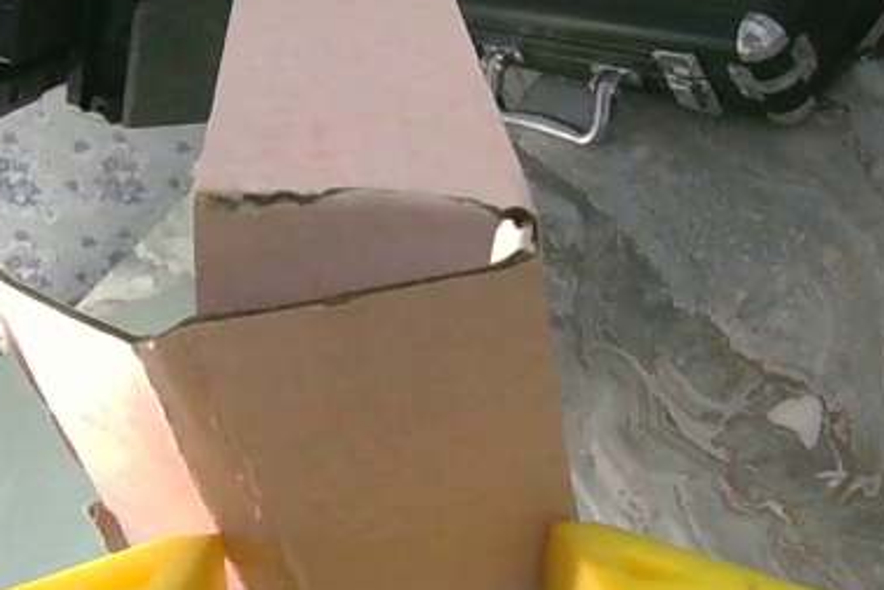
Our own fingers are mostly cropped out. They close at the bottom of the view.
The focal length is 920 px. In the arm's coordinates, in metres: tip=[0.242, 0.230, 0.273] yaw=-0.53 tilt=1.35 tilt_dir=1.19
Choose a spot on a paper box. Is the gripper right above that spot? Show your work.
Paper box: at (351, 413)
Spot straight below the gripper: (387, 571)
Offset right in the picture ≈ 0.009 m, ignoring height (the point only appears left of the landing spot because of the viewpoint)
Offset up in the picture ≈ 0.003 m
Picture right, in the arm's axes = (cos(yaw), sin(yaw)) = (cos(-0.53), sin(-0.53)) = (0.863, -0.506)
Picture up, in the arm's axes = (-sin(yaw), cos(yaw)) = (0.506, 0.863)
Move = offset right × picture right + offset up × picture up = 0.009 × (0.863, -0.506) + 0.003 × (0.506, 0.863) = (0.009, -0.002) m
Target = tip + move = (0.242, 0.230) + (0.009, -0.002) = (0.251, 0.228) m
Distance to move = √(0.009² + (-0.002)²) = 0.009 m
Lined up (within 0.02 m)? 0.009 < 0.02, so yes
